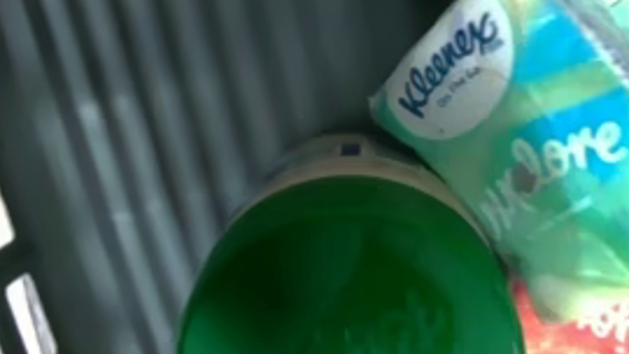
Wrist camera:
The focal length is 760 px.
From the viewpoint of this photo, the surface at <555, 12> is 6.0in away.
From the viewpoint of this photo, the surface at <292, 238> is 5.4in away.
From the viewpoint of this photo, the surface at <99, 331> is 8.9in away.
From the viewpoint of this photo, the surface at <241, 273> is 5.4in away.
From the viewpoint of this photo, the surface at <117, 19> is 8.4in away.
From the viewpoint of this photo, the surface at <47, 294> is 8.4in away.
